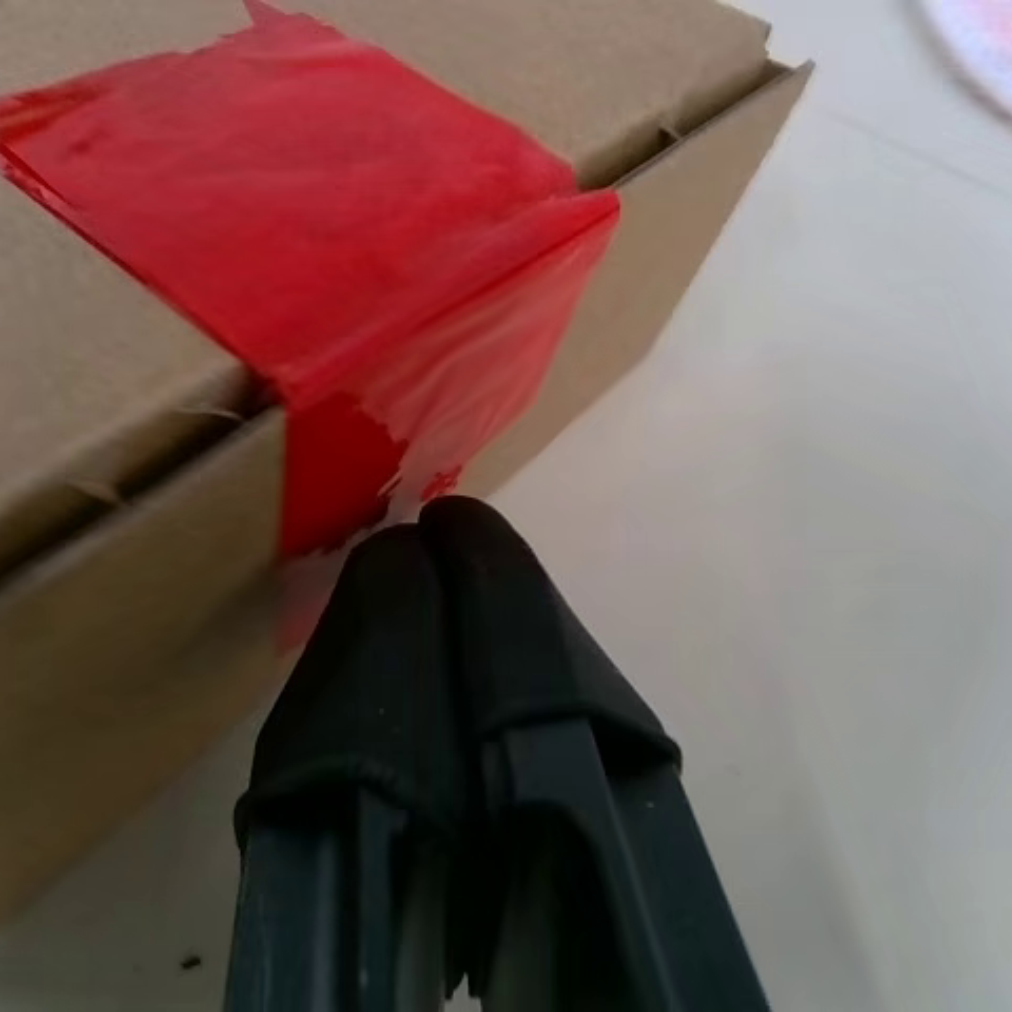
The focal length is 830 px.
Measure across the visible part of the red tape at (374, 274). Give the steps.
Real size ≈ 5.4 cm
Edge pixels: (205, 49), (495, 435)
Size in pixels = sqrt((495 - 205)^2 + (435 - 49)^2) = 483 px
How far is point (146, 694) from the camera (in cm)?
7.6
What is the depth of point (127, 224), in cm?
7.1
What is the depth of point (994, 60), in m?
0.264
